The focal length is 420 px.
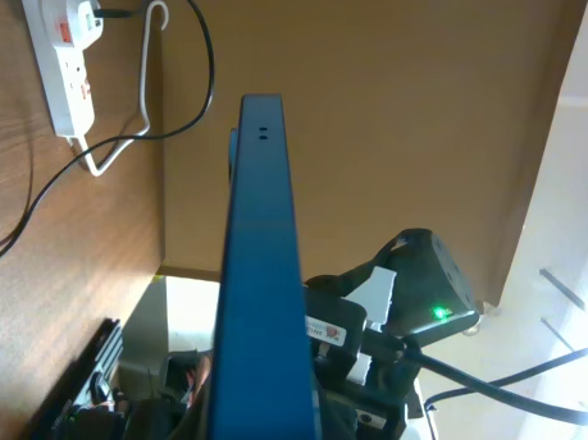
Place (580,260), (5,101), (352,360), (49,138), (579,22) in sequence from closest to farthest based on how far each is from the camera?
1. (352,360)
2. (5,101)
3. (49,138)
4. (579,22)
5. (580,260)

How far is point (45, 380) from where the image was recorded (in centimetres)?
47.2

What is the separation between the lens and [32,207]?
415 mm

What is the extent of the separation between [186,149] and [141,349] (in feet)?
7.053

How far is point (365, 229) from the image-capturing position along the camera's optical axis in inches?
36.01

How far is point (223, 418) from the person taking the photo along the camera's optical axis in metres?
0.063

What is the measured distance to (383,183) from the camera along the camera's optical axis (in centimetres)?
87.8

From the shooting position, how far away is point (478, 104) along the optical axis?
820 millimetres

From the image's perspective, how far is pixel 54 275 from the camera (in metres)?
0.473

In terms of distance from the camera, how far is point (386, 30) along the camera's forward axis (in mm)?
783

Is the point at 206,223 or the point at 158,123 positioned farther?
the point at 206,223

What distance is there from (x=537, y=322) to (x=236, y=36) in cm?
260.8

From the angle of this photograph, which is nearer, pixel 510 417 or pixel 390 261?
pixel 390 261

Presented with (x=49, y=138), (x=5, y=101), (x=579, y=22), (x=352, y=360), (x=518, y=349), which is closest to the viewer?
(x=352, y=360)

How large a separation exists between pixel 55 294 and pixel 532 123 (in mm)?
865

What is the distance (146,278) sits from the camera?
0.847 meters

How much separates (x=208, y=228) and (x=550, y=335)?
8.280 ft

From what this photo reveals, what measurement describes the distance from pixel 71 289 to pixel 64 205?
0.115m

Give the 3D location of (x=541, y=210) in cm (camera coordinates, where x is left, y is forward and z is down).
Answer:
(-132.9, 232.5, -5.2)

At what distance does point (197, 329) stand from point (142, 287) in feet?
7.266

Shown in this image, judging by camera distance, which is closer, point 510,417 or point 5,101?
point 5,101

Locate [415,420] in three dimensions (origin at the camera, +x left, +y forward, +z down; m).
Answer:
(-0.097, 0.340, 0.161)

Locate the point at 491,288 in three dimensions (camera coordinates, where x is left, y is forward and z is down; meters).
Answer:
(-0.436, 0.950, 0.152)
